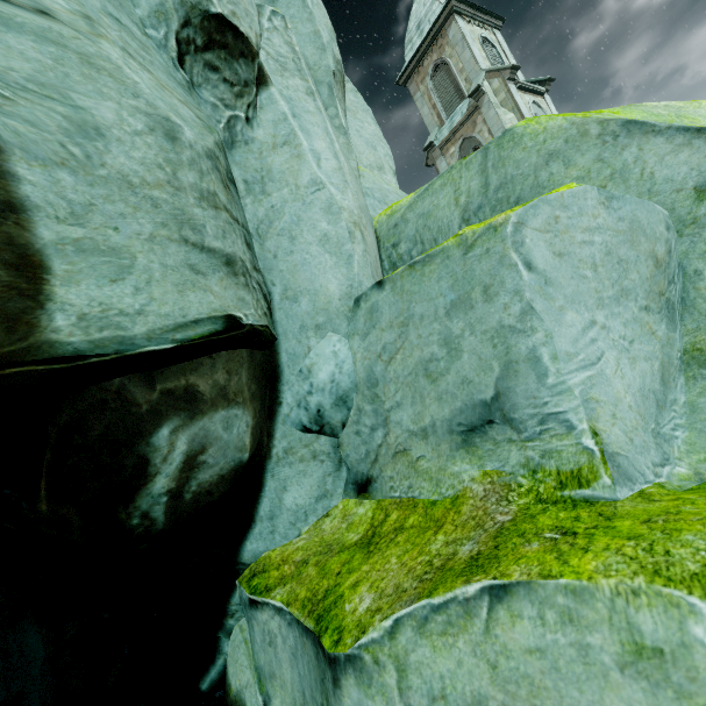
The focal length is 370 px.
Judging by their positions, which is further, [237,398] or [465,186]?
[465,186]

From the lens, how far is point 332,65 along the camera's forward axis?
3067mm

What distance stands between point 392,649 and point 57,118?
5.66 ft

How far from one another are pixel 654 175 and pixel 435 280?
4.20ft

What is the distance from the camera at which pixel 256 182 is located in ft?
6.36

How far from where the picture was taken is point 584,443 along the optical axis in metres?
1.23

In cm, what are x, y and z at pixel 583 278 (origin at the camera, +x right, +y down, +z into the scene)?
(89, -29, 146)

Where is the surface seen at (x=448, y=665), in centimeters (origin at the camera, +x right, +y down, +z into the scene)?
(22, 74, 87)

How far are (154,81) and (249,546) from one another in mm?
2186

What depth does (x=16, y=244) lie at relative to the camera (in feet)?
3.29

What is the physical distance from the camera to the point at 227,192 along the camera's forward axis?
157cm

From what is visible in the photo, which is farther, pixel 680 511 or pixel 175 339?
pixel 175 339

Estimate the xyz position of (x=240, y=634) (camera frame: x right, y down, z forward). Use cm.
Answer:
(-70, 174, 225)

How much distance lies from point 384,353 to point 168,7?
1.78m

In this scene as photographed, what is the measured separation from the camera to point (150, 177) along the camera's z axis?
1248 mm

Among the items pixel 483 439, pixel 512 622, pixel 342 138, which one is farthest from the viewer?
pixel 342 138

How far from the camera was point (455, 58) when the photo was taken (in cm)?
2445

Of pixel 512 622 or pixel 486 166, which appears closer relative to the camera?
pixel 512 622

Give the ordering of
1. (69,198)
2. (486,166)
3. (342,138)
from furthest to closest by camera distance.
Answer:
(342,138), (486,166), (69,198)

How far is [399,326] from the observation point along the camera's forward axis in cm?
176

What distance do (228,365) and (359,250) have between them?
3.05 ft

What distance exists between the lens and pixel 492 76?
75.0ft

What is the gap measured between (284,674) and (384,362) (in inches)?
52.6
